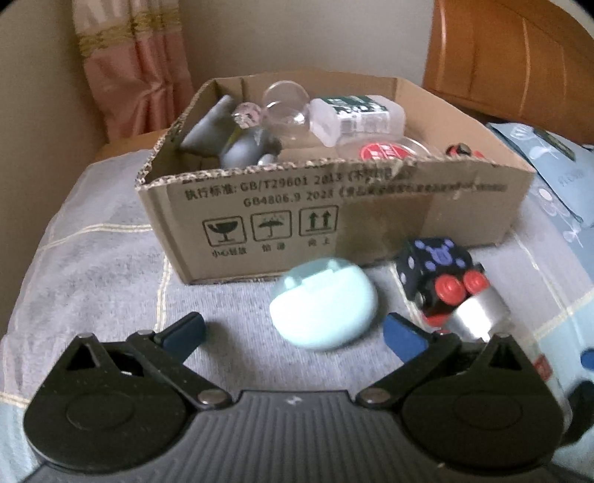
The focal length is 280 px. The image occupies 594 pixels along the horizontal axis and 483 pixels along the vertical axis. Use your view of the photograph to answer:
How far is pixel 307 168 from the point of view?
116 millimetres

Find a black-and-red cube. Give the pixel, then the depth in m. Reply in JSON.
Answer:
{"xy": [440, 276], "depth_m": 0.140}

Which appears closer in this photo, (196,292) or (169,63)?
(196,292)

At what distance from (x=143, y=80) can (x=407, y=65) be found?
785 mm

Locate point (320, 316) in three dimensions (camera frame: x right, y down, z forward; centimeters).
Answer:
(1.3, 3.3, 13.5)

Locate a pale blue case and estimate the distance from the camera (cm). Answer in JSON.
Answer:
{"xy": [322, 302], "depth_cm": 13.9}

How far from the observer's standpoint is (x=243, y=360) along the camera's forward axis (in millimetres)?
136

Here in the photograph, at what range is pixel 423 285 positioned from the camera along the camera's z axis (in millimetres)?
145

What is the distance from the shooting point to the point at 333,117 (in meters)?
0.231

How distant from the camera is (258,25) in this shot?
0.606 metres

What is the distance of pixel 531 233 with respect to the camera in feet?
0.680

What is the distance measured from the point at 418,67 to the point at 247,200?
0.943 m

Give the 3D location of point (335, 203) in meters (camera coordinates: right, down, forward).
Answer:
(0.020, -0.023, 0.133)

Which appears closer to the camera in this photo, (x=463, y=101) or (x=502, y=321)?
(x=502, y=321)

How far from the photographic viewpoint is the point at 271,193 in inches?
4.87

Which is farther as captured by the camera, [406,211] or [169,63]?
[169,63]

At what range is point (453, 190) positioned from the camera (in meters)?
0.137

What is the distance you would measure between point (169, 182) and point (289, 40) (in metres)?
0.805

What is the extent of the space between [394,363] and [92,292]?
0.199 metres

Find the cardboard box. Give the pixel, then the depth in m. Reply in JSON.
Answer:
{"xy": [334, 219], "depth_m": 0.141}
